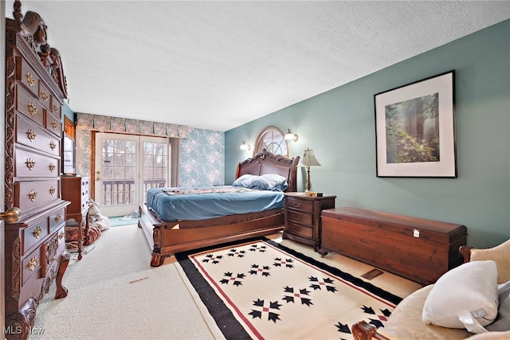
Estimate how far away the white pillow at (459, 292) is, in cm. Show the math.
Endpoints: (424, 301), (498, 302)
Actual size: about 29.5 cm
Size in the image = sqrt((498 - 424)^2 + (302 - 301)^2) = 74 px
Focal length: about 220 px
Distance = focal length * actual size / size in the image = 220 * 29.5 / 74 = 87.7 cm
